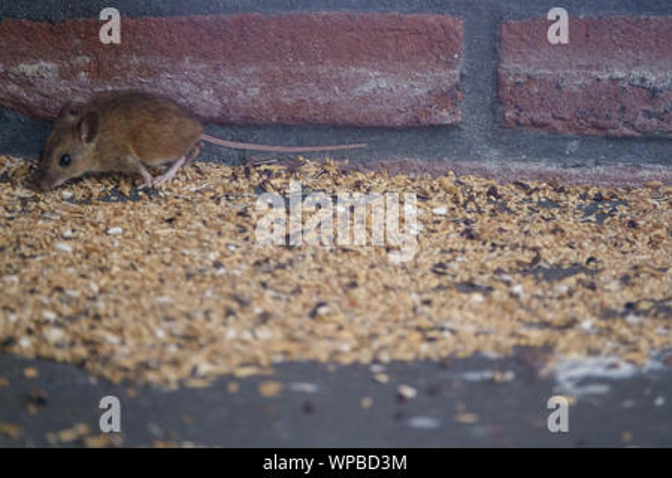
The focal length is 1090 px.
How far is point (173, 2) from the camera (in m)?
0.519
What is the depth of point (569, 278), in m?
0.440
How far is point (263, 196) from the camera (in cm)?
50.2
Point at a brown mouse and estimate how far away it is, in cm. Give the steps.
Position in the image: (132, 139)
Edges: (48, 142), (365, 145)
Size in the image = √((365 − 48)² + (145 − 142)²) = 317 px
Real size ≈ 15.5 cm
Depth = focal length × real size / size in the image = 1090 × 15.5 / 317 = 53.3 cm
